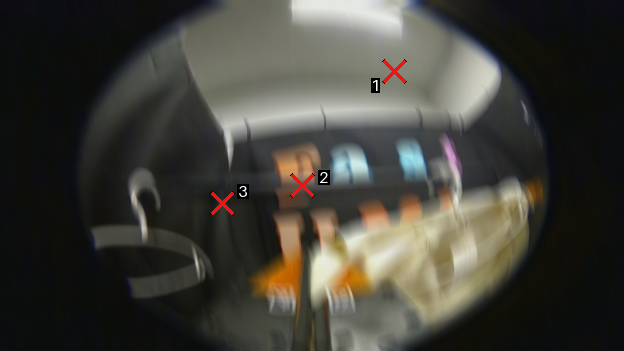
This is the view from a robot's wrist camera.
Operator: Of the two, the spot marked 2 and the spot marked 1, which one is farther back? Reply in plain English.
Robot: The spot marked 1 sits farther back.
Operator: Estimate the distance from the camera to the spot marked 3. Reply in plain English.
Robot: Somewhere near 72.3 centimetres.
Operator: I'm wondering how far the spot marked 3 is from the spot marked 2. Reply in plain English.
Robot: The distance is about 75.7 centimetres.
